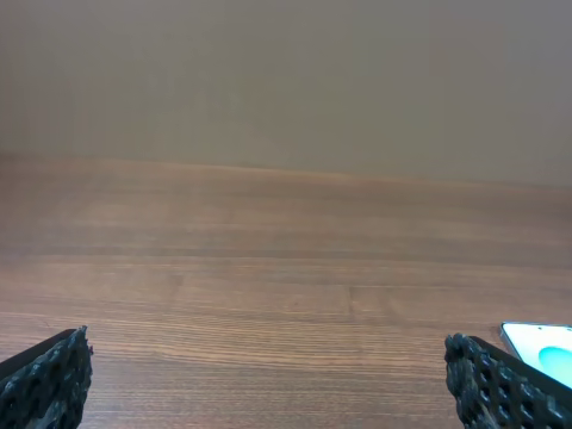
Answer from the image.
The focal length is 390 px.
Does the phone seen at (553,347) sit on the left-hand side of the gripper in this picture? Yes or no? no
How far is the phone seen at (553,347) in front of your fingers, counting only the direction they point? 17.0 centimetres
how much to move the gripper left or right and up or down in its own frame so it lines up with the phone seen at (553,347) 23.3 centimetres right, 16.9 centimetres down
